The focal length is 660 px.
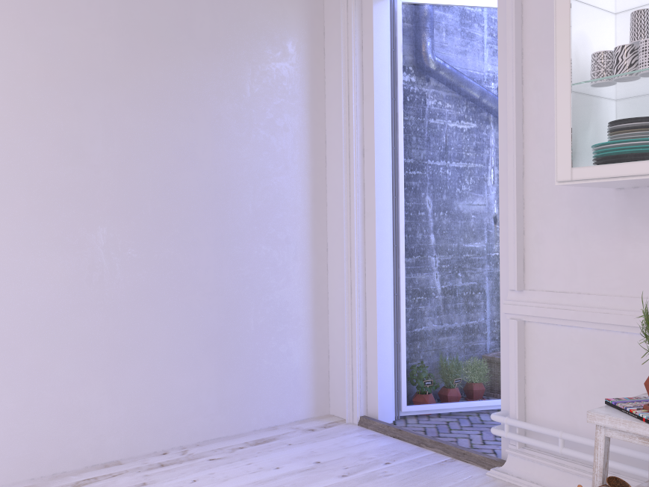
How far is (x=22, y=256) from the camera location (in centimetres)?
290

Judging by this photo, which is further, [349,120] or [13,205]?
[349,120]

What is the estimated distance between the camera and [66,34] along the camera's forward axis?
3.02 meters

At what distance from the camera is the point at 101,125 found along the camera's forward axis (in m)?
3.12

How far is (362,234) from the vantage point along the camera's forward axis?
12.3 feet

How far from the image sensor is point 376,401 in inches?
146

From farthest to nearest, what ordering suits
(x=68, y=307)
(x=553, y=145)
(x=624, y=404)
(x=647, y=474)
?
(x=68, y=307)
(x=553, y=145)
(x=647, y=474)
(x=624, y=404)

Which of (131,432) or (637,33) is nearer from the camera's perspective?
(637,33)

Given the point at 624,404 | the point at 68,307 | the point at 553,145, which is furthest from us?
the point at 68,307

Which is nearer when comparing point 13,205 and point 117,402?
point 13,205

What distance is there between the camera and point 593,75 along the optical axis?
217cm

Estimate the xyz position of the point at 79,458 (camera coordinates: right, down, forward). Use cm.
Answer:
(-114, 100, 305)

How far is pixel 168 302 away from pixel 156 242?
312mm

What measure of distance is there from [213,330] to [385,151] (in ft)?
4.49

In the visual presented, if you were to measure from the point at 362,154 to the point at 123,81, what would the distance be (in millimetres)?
1337

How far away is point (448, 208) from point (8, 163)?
2.33m

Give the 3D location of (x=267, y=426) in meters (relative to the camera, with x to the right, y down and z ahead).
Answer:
(-0.32, 1.02, 3.69)

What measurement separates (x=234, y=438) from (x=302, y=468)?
1.94ft

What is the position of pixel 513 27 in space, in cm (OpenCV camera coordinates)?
(81, -92, 285)

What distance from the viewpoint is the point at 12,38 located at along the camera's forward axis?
2877 millimetres

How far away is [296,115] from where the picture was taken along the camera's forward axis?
381 centimetres

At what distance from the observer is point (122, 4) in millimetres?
3180

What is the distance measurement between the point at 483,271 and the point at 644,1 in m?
2.09
